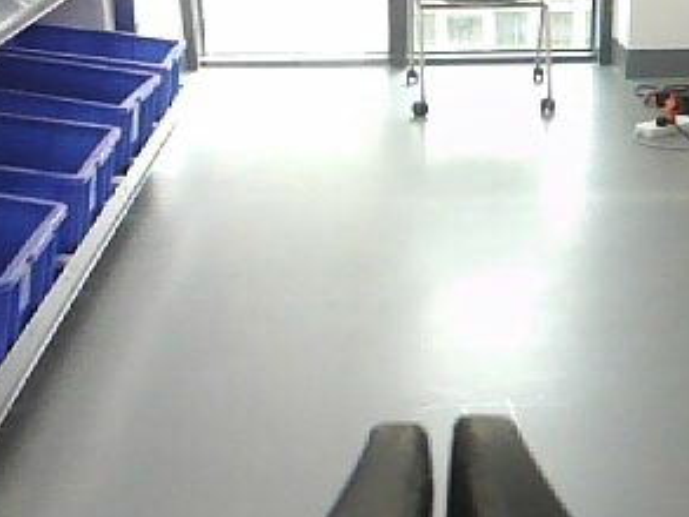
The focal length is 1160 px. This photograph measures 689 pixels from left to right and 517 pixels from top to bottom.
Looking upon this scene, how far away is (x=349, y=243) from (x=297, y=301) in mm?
374

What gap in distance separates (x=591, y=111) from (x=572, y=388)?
76.06 inches

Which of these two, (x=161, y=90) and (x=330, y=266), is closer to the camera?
(x=330, y=266)

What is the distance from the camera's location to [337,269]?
2.671 m

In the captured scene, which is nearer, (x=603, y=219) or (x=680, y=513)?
(x=680, y=513)

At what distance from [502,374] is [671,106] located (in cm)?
188.8

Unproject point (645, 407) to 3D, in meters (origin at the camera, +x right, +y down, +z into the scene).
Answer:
(0.534, 0.266, 2.040)

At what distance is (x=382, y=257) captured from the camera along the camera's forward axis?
2742 mm

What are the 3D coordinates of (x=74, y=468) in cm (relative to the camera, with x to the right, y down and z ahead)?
(-43.6, 34.1, 196.0)

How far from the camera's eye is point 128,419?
2.101 meters

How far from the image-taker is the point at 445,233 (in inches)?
114.43

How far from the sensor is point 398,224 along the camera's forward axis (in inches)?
117.13

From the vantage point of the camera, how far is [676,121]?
3685 millimetres

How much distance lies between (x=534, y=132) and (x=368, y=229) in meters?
0.981

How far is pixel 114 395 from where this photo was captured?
7.153ft

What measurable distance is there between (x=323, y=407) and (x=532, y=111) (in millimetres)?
2112

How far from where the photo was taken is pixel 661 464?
1865mm

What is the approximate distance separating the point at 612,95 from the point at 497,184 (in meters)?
1.043

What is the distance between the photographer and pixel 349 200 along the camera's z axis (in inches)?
123.71

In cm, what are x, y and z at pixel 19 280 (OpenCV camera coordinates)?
(-48.8, 3.2, 181.6)

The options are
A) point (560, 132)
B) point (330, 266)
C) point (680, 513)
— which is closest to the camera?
point (680, 513)

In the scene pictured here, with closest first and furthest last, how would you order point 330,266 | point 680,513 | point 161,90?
point 680,513
point 330,266
point 161,90

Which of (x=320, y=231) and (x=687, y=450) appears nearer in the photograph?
(x=687, y=450)
